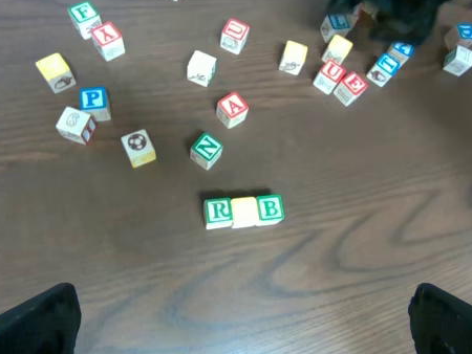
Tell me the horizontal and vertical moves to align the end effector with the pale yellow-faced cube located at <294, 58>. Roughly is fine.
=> 73 millimeters to the right, 21 millimeters up
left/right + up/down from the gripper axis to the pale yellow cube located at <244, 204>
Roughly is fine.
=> 4 millimeters to the right, 124 millimeters down
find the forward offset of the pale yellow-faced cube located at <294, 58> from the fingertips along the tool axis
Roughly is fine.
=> 429 millimeters
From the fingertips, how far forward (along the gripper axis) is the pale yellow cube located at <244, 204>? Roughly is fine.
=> 275 millimeters
